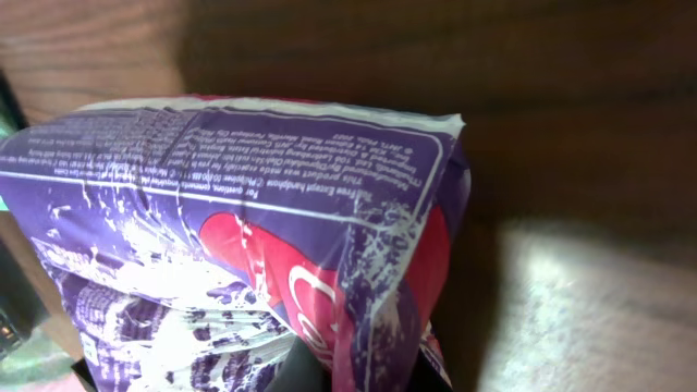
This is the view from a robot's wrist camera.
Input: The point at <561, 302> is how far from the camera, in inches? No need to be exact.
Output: 3 inches.
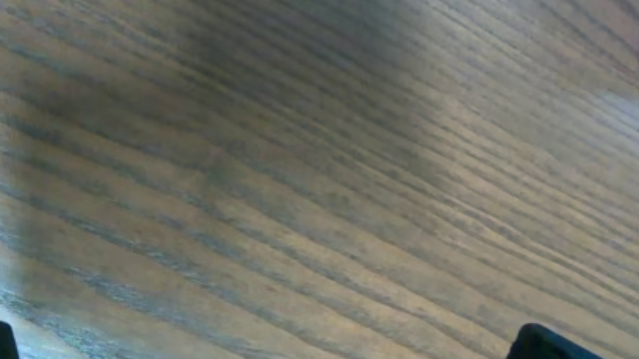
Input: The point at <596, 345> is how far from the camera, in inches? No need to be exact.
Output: 10 inches.
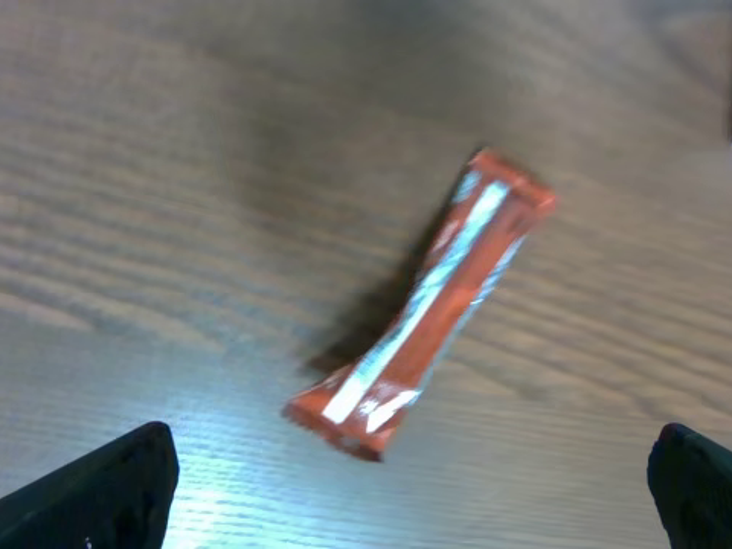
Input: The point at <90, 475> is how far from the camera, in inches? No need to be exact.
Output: 3 inches.
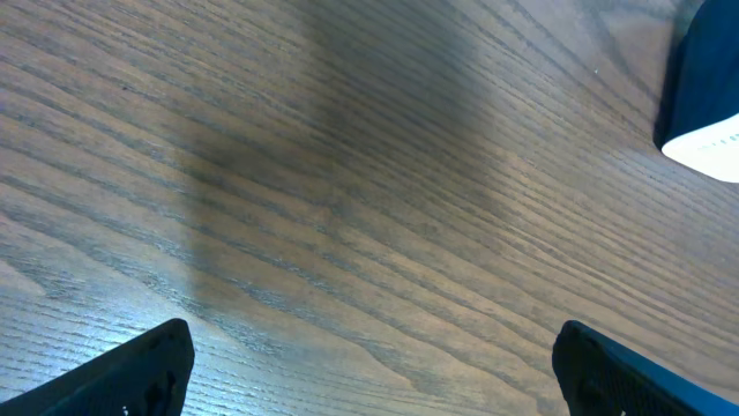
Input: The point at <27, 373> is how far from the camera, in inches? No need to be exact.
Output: 5 inches.
